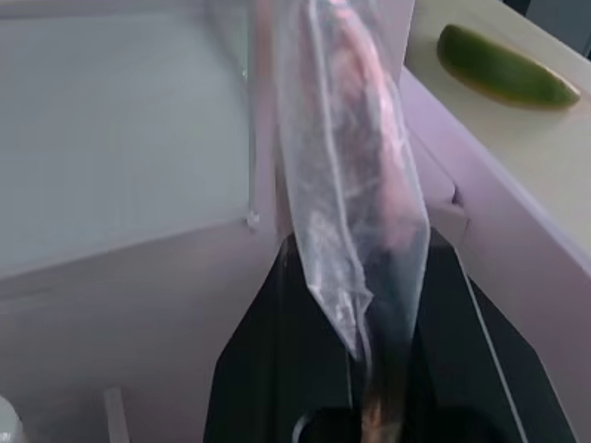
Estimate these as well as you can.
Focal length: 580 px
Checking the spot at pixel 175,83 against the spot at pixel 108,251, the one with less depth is the spot at pixel 108,251.
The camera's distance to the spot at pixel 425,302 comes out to 66 millimetres.
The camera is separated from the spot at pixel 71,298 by 153 millimetres.
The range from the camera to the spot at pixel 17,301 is 147 millimetres.
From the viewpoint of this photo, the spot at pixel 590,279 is 157 millimetres away.
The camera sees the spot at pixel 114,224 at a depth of 161 millimetres.
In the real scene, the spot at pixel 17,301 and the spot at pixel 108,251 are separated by 26 millimetres, point to point.
